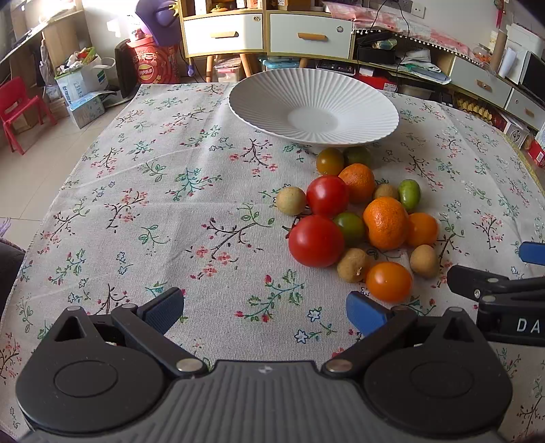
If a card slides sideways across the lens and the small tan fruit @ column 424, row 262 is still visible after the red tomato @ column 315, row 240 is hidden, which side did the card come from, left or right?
Left.
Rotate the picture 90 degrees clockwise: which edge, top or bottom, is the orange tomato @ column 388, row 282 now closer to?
Bottom.
